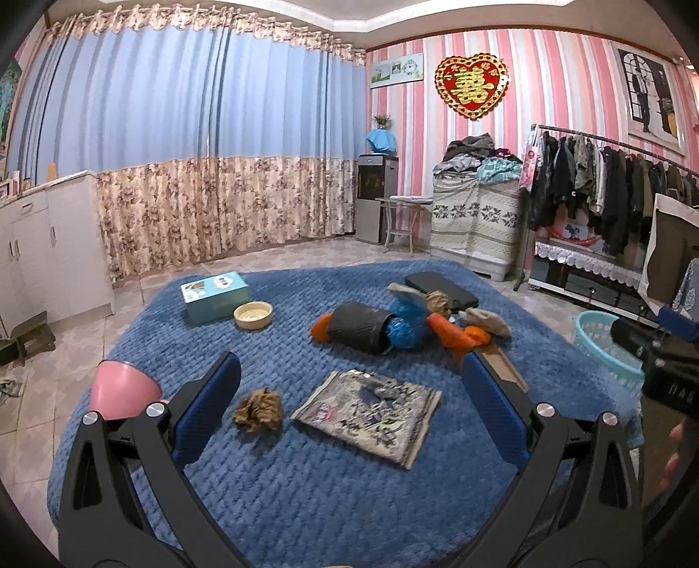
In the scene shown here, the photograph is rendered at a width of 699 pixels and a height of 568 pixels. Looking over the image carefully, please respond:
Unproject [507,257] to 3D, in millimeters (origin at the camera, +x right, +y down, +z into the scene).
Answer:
(1312, -176, 1967)

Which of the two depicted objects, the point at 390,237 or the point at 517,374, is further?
the point at 390,237

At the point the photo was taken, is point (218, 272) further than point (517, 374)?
Yes

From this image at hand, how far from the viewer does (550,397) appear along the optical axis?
0.782ft

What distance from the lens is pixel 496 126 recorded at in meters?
2.042

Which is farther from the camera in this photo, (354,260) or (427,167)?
(427,167)

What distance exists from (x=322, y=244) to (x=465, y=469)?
286.9 centimetres

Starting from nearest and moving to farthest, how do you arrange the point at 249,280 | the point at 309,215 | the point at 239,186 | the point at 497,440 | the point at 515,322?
the point at 497,440 < the point at 515,322 < the point at 249,280 < the point at 239,186 < the point at 309,215

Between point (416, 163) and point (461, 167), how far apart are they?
91.6 cm

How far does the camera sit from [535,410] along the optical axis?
61mm

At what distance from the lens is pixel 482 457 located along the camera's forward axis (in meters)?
0.185

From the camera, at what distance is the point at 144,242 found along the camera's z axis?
1794mm

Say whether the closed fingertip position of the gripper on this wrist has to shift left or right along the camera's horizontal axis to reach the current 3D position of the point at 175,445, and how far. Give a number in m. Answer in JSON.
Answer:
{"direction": "left", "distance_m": 0.049}

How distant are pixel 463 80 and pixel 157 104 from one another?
9.604 feet

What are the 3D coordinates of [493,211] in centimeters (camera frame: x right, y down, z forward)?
(116.1, -54.1, 191.3)

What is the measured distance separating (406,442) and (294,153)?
2.849 meters

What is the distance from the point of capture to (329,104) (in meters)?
2.625

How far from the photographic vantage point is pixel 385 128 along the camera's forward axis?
2855 mm

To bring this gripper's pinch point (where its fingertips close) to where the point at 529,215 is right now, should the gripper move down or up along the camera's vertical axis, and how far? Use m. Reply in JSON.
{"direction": "up", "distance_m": 0.510}

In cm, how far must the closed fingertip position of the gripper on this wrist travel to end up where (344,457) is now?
14.0

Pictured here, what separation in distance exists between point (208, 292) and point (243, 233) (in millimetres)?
2305

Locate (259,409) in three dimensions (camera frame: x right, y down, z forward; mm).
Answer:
(-80, 117, 213)

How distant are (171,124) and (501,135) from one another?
298.7 cm

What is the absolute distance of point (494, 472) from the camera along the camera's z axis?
167 millimetres

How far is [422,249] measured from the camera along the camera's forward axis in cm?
279.8

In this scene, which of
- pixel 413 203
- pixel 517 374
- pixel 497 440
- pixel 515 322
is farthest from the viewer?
pixel 413 203

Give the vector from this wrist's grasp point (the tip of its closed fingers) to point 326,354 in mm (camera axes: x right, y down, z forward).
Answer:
(-30, 64, 213)
